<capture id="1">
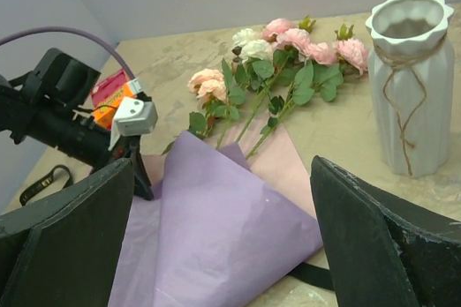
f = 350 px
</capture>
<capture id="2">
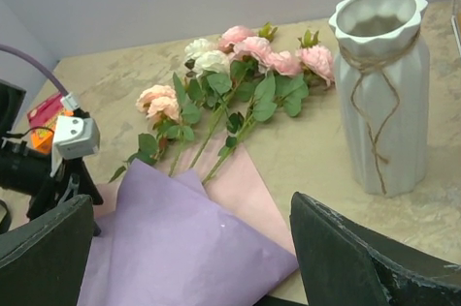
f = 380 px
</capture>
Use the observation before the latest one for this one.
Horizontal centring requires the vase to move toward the left.
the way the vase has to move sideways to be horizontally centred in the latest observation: left.
